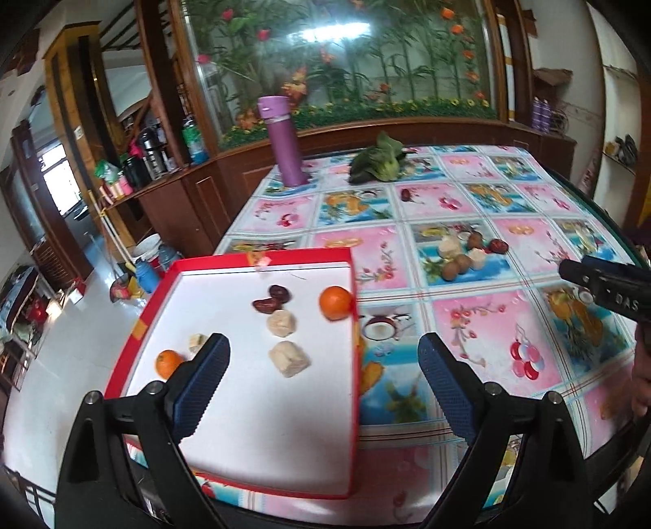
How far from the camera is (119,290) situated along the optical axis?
1.616 m

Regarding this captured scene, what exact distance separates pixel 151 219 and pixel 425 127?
1800 millimetres

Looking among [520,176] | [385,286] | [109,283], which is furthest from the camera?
[109,283]

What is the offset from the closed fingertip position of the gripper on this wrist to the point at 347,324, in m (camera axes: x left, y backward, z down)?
(-0.025, -0.115, 0.021)

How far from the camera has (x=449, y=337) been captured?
0.211 meters

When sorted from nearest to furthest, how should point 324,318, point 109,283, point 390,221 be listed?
point 324,318 → point 390,221 → point 109,283

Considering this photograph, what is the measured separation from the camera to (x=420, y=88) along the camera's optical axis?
1065 millimetres

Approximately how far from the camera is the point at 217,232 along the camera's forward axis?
153.0 centimetres

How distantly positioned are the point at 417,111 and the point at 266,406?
1479 millimetres

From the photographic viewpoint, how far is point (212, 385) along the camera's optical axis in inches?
3.40

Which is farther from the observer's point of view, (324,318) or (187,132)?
(187,132)

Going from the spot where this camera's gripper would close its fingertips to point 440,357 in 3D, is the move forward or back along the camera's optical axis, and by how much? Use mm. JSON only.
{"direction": "back", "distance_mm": 45}

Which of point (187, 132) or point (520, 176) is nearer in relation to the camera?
point (520, 176)

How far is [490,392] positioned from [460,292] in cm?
20.9

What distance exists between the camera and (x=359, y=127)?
115.3cm

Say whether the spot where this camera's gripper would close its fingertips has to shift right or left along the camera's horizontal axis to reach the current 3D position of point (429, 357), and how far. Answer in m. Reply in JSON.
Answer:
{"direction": "right", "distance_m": 0.046}

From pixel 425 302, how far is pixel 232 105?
58.37 inches

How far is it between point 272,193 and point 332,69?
102.0 cm

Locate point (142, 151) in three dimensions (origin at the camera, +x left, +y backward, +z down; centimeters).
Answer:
(126.4, -127.4, -82.2)

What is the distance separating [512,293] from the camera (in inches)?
8.89

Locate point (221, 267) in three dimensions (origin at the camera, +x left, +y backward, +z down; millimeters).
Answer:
(142, -331, -1)

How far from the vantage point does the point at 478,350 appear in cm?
19.1

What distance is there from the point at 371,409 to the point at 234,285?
224 millimetres

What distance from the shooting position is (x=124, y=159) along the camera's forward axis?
1.347 metres

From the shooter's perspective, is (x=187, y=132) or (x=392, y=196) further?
(x=187, y=132)

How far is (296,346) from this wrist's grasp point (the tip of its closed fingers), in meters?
0.089

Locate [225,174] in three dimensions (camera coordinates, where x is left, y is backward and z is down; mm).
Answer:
(589, -1364, -570)
